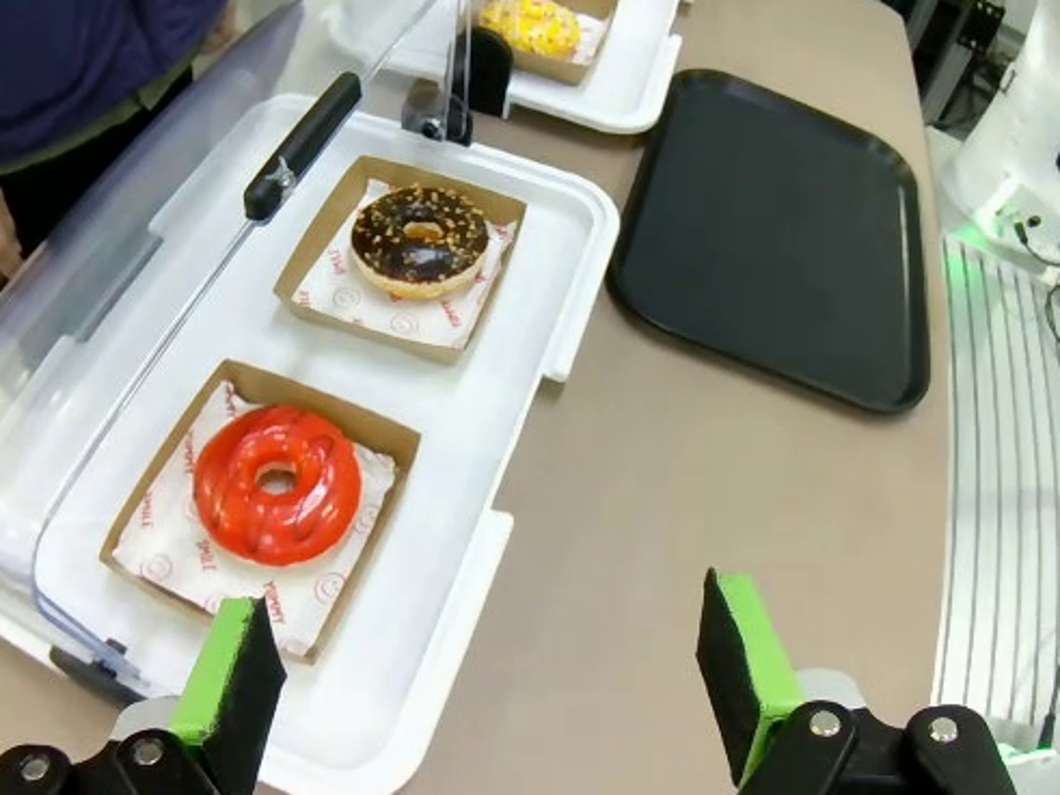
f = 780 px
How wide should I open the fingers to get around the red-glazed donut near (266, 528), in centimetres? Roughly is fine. 9 centimetres, roughly.
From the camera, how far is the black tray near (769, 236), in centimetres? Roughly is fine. 59 centimetres, roughly.
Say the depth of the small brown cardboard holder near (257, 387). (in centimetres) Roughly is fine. About 46 centimetres.
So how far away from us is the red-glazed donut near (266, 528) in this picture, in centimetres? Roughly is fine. Its depth is about 39 centimetres.
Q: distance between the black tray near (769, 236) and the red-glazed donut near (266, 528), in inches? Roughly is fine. ~18 inches
